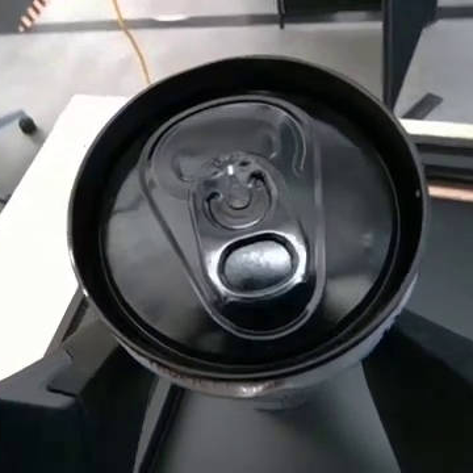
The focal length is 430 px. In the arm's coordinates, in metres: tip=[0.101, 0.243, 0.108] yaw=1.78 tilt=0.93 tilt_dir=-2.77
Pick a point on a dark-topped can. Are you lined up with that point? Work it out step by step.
Dark-topped can: at (245, 217)
Spot straight below the gripper: (255, 315)
Error right in the picture ≈ 0.005 m (measured parallel to the ground, though from here the point appears left of the landing spot)
Error up in the picture ≈ -0.004 m
Picture right, in the arm's axes = (cos(yaw), sin(yaw)) = (cos(1.78), sin(1.78)) = (-0.208, 0.978)
Picture up, in the arm's axes = (-sin(yaw), cos(yaw)) = (-0.978, -0.208)
Move = error right × picture right + error up × picture up = 0.005 × (-0.208, 0.978) + (-0.004) × (-0.978, -0.208) = (0.003, 0.006) m
New position = tip + move = (0.101, 0.243) + (0.003, 0.006) = (0.104, 0.249) m
Length of the move = √(0.003² + 0.006²) = 0.007 m
Lined up (within 0.02 m)? 0.007 < 0.02, so yes
